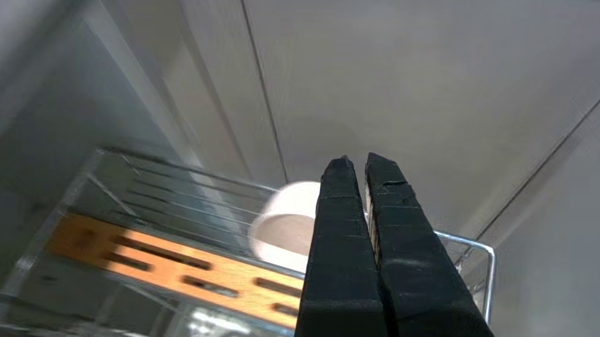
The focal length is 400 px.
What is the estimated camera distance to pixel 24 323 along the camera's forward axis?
0.41 meters

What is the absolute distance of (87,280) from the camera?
421 mm

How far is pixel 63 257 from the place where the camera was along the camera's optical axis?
1.380 feet

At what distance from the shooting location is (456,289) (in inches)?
2.98

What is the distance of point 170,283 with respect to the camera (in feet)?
1.28

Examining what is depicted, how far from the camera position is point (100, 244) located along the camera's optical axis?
1.384ft

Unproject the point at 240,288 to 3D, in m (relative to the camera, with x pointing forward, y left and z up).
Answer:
(0.377, 0.055, -0.113)

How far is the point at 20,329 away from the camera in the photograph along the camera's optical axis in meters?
0.41

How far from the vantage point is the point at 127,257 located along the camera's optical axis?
413 mm

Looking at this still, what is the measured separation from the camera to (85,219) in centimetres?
43.9
